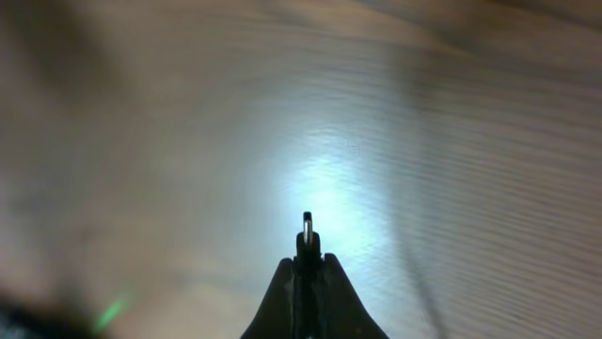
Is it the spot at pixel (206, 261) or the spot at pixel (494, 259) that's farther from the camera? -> The spot at pixel (206, 261).
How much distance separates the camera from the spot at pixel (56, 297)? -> 342 mm.
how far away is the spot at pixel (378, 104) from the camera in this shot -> 147 mm.
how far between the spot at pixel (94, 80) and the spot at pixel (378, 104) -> 181 mm.
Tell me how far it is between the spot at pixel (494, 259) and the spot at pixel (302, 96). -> 132 mm.
